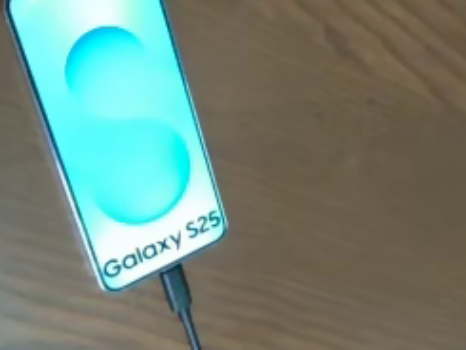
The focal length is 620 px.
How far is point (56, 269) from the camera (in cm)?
28.0
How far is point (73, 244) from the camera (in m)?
0.283
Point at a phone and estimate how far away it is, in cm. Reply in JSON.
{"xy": [86, 12], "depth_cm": 26.7}
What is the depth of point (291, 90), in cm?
33.4
